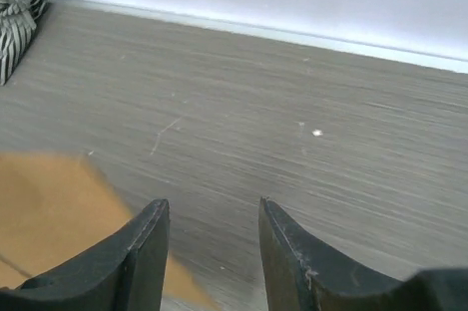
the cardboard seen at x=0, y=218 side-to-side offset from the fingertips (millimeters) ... left: 115
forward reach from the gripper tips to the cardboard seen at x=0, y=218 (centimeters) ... 2.8
